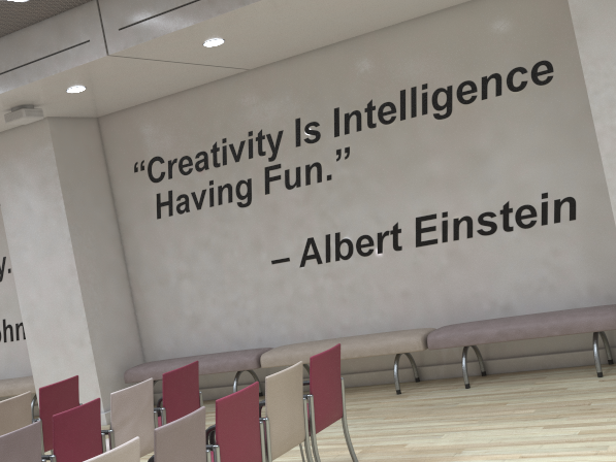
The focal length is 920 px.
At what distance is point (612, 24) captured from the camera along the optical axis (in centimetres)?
729

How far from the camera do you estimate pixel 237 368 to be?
9.60 meters

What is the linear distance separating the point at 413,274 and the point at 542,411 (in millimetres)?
2440

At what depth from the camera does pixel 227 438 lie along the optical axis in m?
5.11

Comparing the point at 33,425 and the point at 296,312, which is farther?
the point at 296,312

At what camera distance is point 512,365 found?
8.76 m

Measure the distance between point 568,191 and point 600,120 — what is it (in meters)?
1.15

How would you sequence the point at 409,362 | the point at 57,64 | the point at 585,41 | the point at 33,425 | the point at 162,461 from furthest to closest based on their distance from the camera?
1. the point at 409,362
2. the point at 57,64
3. the point at 585,41
4. the point at 33,425
5. the point at 162,461

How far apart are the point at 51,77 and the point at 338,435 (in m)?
4.04

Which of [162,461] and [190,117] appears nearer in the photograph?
[162,461]

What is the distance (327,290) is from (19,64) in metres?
3.85

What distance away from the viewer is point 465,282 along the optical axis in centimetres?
895

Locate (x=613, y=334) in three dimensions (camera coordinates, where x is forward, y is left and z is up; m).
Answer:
(8.36, -2.73, -0.92)

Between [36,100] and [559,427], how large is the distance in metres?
5.80

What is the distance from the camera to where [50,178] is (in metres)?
10.2

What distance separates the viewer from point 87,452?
5867 mm

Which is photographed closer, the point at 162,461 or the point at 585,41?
the point at 162,461

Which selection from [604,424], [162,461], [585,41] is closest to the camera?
[162,461]

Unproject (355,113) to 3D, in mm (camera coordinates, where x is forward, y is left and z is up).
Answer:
(9318, -480, 1193)

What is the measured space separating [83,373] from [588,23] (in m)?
6.47

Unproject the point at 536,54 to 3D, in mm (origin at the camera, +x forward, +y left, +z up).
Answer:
(8419, -2075, 1616)

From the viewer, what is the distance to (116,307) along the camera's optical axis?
10634 millimetres

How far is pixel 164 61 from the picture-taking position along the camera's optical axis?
8467mm
